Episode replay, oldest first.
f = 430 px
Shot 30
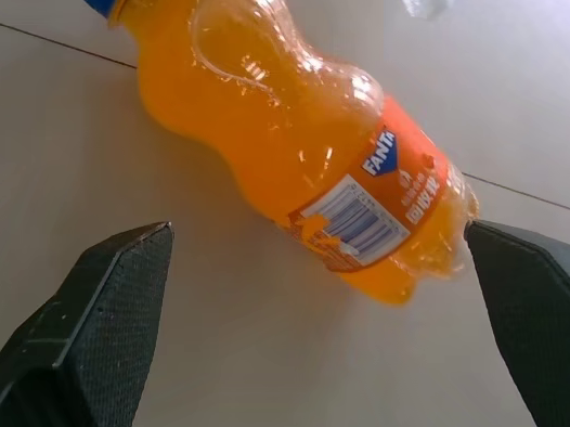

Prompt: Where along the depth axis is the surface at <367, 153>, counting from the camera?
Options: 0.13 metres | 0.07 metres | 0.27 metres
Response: 0.13 metres

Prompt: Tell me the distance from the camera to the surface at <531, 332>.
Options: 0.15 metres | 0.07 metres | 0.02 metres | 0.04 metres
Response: 0.07 metres

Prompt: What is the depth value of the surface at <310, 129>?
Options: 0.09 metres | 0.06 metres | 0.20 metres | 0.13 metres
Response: 0.13 metres

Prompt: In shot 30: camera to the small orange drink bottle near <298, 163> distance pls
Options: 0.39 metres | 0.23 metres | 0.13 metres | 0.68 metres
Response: 0.13 metres

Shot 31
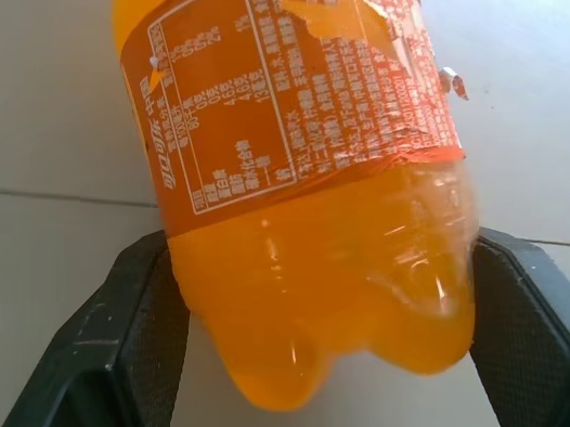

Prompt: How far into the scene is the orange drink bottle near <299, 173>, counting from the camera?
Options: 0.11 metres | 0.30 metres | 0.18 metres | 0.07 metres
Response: 0.07 metres

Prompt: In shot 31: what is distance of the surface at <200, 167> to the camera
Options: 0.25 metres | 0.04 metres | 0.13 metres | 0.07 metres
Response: 0.07 metres

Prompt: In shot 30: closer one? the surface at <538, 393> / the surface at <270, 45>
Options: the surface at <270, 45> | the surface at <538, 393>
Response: the surface at <538, 393>

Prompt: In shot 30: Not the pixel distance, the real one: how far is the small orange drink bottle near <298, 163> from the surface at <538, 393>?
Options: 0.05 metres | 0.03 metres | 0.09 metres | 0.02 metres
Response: 0.09 metres

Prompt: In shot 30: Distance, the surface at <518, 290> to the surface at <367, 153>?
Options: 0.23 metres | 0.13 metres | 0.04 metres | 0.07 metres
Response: 0.07 metres

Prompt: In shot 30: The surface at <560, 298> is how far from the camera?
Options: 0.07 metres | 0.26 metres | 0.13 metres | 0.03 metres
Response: 0.07 metres

